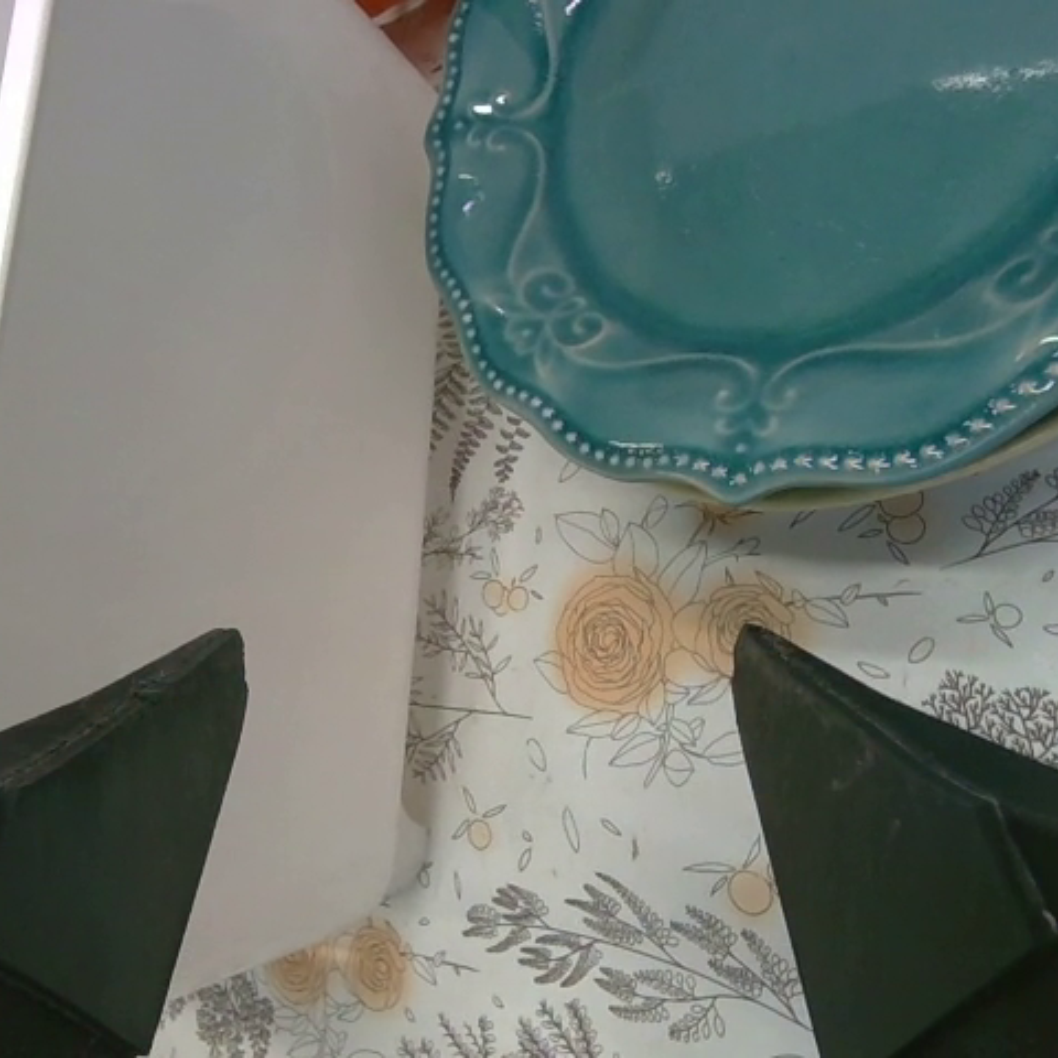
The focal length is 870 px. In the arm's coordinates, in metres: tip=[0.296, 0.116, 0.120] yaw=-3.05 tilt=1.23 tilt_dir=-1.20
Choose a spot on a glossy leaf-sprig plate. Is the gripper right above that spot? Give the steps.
Glossy leaf-sprig plate: pixel (763, 247)
Spot straight below the gripper: (740, 693)
Error right in the picture ≈ 0.036 m
Error up in the picture ≈ 0.092 m
Picture right, in the arm's axes = (cos(yaw), sin(yaw)) = (cos(-3.05), sin(-3.05)) = (-0.996, -0.091)
Picture up, in the arm's axes = (-sin(yaw), cos(yaw)) = (0.091, -0.996)
Move = error right · picture right + error up · picture up = 0.036 · (-0.996, -0.091) + 0.092 · (0.091, -0.996) = (-0.027, -0.095) m
Goal = tip + move = (0.296, 0.116) + (-0.027, -0.095) = (0.269, 0.021) m
Distance to move = √((-0.027)² + (-0.095)²) = 0.099 m
Lined up (within 0.02 m)? 0.099 ≥ 0.02, so no
